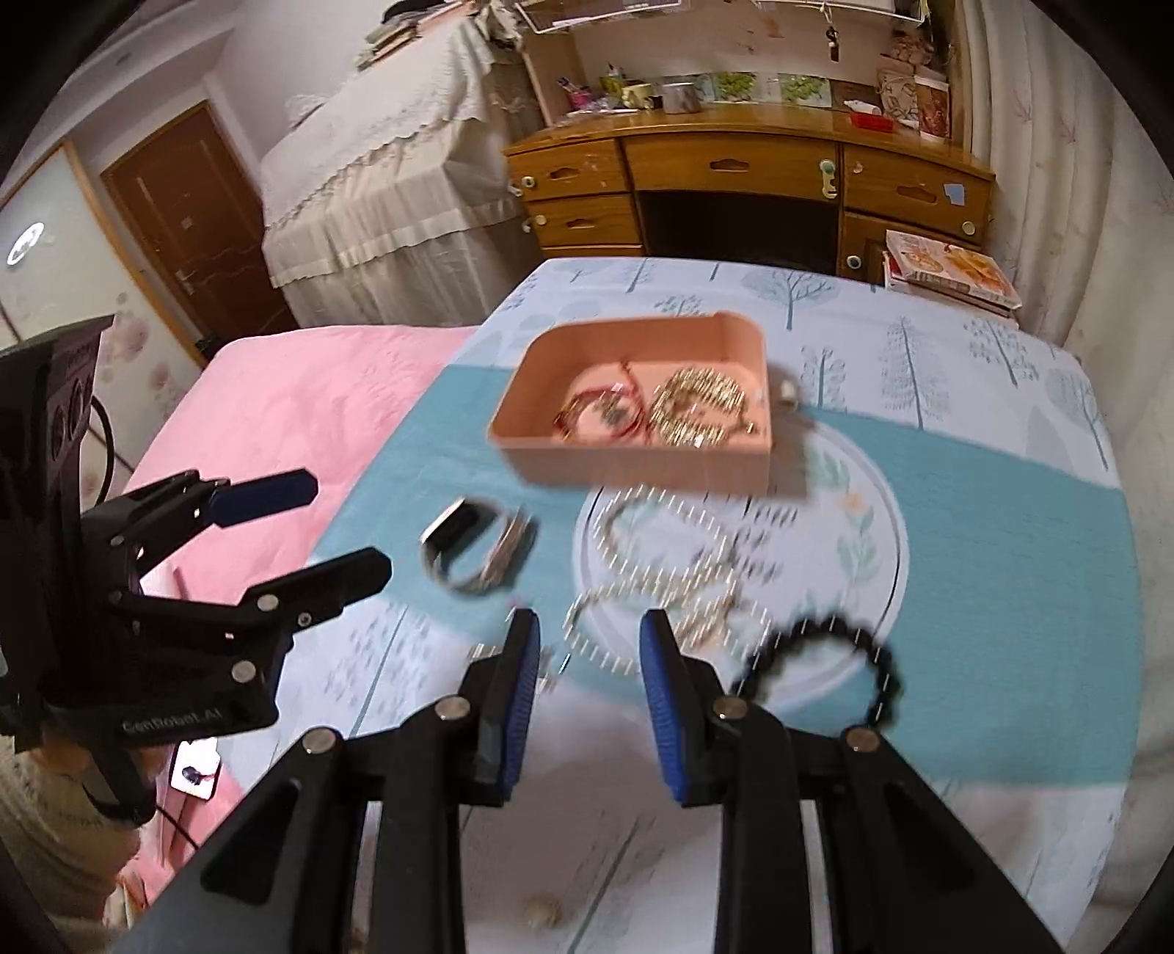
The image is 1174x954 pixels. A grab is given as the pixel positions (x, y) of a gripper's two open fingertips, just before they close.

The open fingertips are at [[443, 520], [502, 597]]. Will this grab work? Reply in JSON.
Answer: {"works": true}

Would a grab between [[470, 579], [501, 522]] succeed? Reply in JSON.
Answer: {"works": false, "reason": "too_narrow"}

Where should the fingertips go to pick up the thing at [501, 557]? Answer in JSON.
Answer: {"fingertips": [[451, 603], [511, 499]]}

